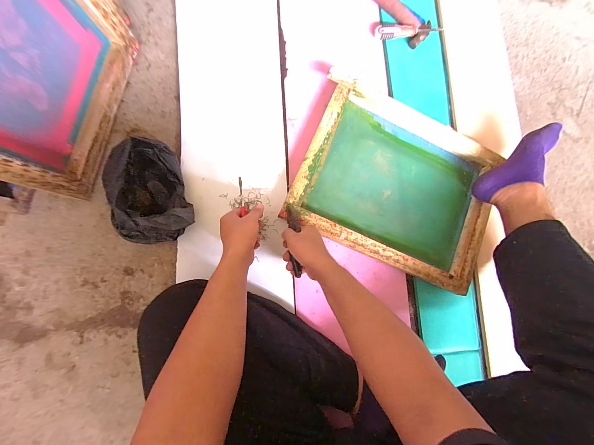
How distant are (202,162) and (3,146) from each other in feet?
0.973

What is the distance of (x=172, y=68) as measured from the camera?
579mm

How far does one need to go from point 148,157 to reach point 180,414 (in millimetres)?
433

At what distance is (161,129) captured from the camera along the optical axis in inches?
22.50

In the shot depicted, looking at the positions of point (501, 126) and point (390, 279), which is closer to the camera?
point (390, 279)

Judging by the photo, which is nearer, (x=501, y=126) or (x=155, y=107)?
(x=155, y=107)

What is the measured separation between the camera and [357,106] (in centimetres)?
62.2

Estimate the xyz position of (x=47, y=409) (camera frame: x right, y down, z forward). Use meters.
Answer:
(-0.478, 0.359, 0.488)

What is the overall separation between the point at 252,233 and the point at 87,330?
1.292ft

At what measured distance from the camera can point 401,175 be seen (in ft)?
2.038

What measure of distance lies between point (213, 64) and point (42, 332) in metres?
0.659

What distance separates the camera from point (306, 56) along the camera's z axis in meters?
0.611

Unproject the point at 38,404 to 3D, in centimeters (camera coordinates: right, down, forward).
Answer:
(-49.4, 34.8, 48.5)

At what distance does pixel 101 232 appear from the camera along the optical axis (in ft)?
1.762

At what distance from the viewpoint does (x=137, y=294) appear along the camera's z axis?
52.6 cm

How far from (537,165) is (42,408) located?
3.648 ft

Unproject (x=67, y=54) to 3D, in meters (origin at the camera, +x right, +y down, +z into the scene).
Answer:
(-0.409, -0.301, 0.454)

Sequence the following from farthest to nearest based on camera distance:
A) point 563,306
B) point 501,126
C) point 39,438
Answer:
1. point 501,126
2. point 39,438
3. point 563,306

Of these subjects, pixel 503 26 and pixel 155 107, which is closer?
pixel 155 107

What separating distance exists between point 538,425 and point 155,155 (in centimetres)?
77.7

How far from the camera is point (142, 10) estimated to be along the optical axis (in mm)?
572

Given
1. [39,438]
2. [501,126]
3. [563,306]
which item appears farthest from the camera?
[501,126]

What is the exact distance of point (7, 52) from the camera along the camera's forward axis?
0.374 meters
